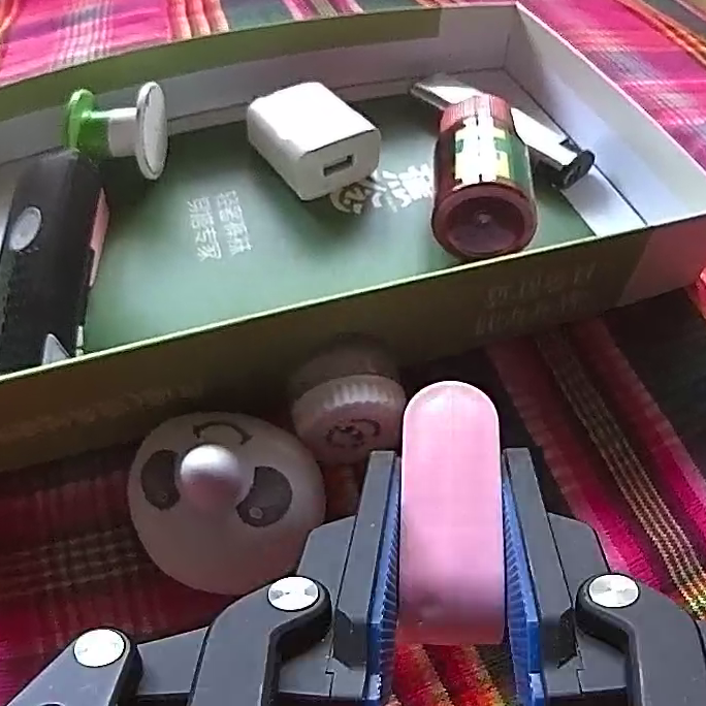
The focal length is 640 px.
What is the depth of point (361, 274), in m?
0.189
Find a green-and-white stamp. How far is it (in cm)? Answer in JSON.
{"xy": [115, 125], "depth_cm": 18.9}
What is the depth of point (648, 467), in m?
0.158
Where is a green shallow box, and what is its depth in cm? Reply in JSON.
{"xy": [237, 398], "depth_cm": 14.6}
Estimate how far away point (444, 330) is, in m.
0.162
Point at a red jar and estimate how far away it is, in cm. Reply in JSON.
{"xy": [481, 186], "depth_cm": 17.6}
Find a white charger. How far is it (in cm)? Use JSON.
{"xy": [311, 147], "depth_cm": 19.5}
